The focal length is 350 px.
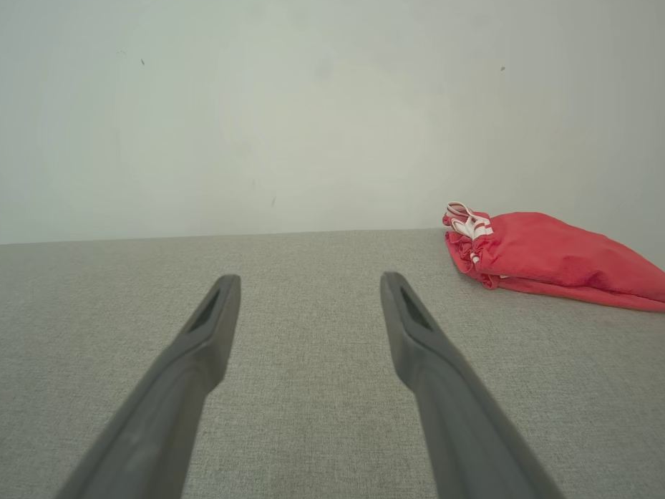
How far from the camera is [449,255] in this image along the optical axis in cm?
41.5

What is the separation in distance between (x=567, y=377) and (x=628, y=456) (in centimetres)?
6.0

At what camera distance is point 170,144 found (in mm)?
629

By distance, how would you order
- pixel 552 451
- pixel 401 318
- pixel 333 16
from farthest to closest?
1. pixel 333 16
2. pixel 552 451
3. pixel 401 318

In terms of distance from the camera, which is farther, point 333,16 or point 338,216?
point 338,216

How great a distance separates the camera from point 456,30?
0.55m

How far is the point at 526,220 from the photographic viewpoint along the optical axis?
0.43 metres

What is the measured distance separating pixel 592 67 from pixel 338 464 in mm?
669

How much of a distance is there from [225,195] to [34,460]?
0.52m

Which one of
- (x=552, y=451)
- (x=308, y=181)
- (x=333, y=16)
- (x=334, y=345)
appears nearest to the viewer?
(x=552, y=451)

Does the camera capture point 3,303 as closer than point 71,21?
Yes

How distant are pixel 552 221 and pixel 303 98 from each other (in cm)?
41.2

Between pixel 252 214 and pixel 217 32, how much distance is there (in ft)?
0.97

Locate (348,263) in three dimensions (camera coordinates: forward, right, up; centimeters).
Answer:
(40.3, 1.9, -1.6)

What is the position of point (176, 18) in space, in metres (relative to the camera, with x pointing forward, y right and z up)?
(0.555, -0.242, 0.358)

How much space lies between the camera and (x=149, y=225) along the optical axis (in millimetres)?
692

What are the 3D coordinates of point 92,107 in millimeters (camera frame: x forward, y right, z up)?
(610, -418, 248)

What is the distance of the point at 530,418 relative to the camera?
0.22 metres

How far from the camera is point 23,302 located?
0.35 m

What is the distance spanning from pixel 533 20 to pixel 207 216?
62.1 cm

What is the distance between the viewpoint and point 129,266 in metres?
0.42

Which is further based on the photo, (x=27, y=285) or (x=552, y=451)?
(x=27, y=285)

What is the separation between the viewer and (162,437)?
0.191 ft
